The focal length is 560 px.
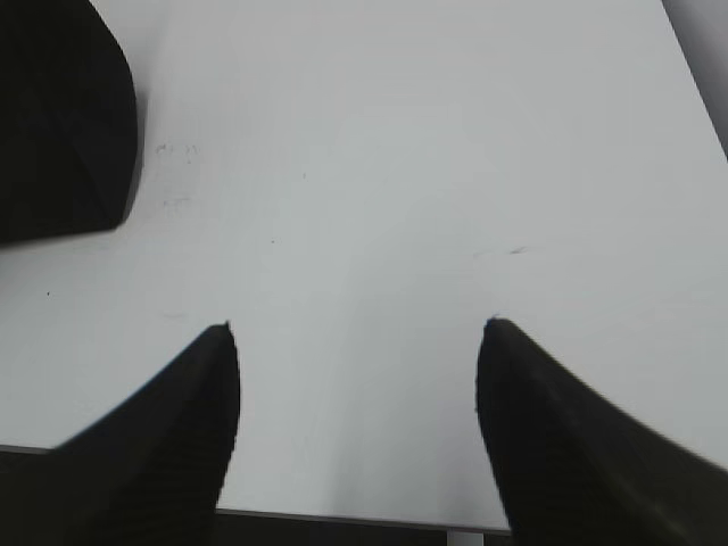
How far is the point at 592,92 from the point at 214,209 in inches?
12.60

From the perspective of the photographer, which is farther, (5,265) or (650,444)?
(5,265)

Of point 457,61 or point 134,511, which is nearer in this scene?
point 134,511

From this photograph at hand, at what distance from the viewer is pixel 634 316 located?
0.352 meters

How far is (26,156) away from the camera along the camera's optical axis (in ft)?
1.108

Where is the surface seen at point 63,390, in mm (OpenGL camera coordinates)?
(-177, -81, -328)

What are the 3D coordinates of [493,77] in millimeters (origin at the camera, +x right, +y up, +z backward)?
(108, 149, -478)

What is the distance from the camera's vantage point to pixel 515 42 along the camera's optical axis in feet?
1.650

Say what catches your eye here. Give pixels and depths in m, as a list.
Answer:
- bag (57,115): 0.329 m

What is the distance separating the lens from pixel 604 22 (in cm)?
51.9

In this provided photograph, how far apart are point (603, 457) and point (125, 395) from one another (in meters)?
0.311

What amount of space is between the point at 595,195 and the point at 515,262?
8.7 centimetres

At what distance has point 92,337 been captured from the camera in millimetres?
347

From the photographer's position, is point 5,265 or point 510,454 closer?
point 510,454

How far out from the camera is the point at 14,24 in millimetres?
294

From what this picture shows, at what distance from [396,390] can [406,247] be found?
0.101 meters

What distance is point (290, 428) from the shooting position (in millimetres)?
315

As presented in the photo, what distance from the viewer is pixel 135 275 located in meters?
0.371
